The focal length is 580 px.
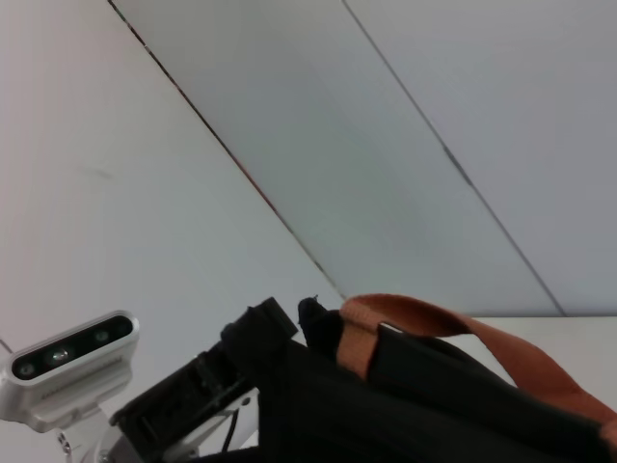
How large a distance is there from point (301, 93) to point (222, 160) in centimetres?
27.0

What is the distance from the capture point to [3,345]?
771 millimetres

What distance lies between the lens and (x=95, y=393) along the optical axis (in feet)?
1.265

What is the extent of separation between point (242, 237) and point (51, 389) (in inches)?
22.09

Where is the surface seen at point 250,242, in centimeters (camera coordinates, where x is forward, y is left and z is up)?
(91.3, 10.2, -1.5)

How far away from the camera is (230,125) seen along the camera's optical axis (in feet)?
2.802

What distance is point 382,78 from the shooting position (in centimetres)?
56.7

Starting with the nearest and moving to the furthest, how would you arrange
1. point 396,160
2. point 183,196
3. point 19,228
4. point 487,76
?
point 487,76
point 396,160
point 19,228
point 183,196

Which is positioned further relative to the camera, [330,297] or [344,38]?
[330,297]

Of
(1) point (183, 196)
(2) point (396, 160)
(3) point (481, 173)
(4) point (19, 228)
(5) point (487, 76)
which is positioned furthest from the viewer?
(1) point (183, 196)

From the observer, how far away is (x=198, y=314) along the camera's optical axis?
2.844 feet

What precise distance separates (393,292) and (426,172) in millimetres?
266

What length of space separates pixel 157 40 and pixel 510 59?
56.3cm

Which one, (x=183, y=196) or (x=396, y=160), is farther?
(x=183, y=196)

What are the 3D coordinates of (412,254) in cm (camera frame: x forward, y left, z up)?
(72.6, -12.1, -2.7)

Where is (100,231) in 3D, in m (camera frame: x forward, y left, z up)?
(0.827, 0.302, 0.003)

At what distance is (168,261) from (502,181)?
0.510m

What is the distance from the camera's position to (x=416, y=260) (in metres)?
0.728

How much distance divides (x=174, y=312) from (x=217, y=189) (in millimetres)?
197

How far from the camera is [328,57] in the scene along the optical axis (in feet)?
1.985

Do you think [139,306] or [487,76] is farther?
[139,306]

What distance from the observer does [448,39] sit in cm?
48.1

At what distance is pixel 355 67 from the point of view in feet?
1.920
